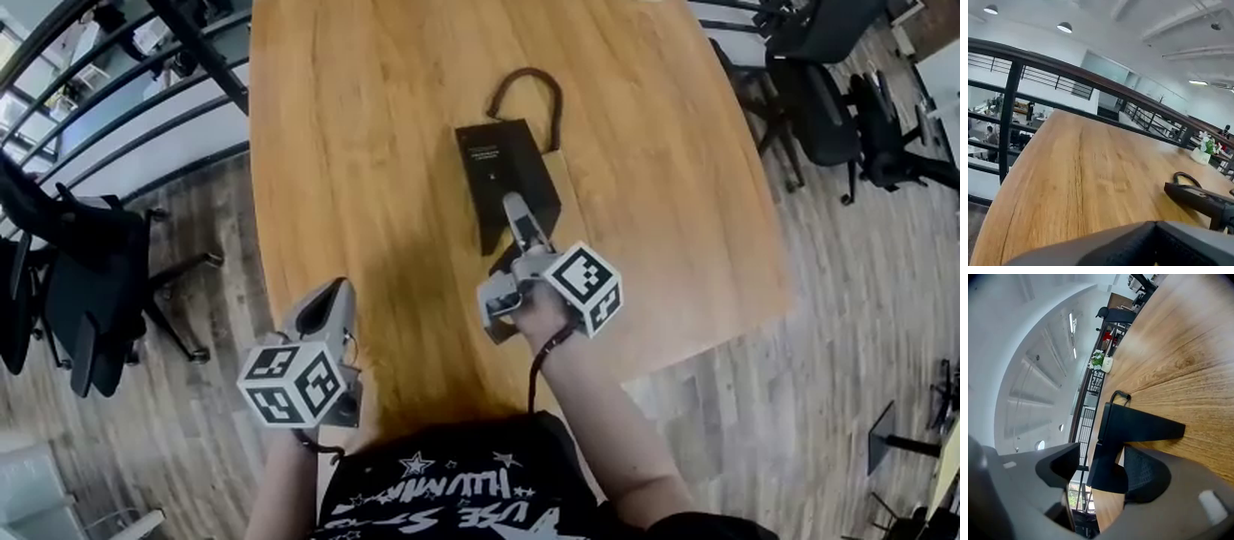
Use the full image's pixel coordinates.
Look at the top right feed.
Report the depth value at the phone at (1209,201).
0.206 m

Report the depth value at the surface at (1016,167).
0.280 m

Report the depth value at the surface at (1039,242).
0.159 m

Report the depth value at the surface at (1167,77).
5.748 m

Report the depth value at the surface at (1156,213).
0.259 m

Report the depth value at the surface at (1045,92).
5.473 m

